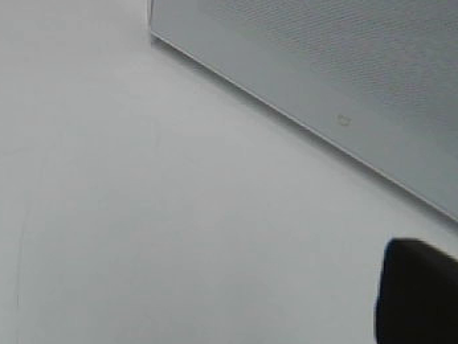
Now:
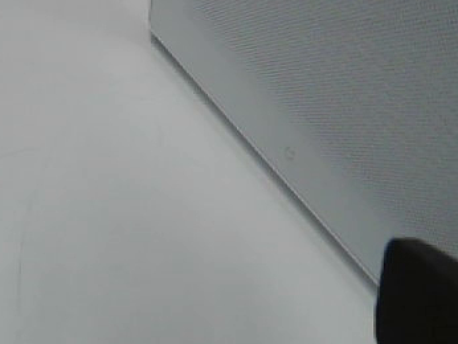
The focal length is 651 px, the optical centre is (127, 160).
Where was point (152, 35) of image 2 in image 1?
[154, 37]
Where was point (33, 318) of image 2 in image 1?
[33, 316]
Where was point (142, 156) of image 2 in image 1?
[141, 155]
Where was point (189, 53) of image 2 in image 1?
[188, 53]
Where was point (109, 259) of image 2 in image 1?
[108, 258]
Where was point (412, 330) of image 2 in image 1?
on the gripper
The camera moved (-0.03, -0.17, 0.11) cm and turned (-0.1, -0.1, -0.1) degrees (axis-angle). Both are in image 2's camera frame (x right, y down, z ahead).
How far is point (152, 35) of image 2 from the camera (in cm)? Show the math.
In image 1: (154, 37)
Lens distortion: small
Without the rotation = (154, 37) rotated by (0.1, 0.1, 0.1) degrees = (155, 36)
Parallax in x = 155 - 152 = 3 px, too small to triangulate
Depth: about 54.6 cm
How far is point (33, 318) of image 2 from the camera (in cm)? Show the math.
In image 1: (33, 316)
Lens distortion: small
Without the rotation = (33, 316) rotated by (0.1, 0.1, 0.1) degrees = (34, 315)
Parallax in y = 315 - 318 = -3 px, too small to triangulate
Depth: about 38.1 cm
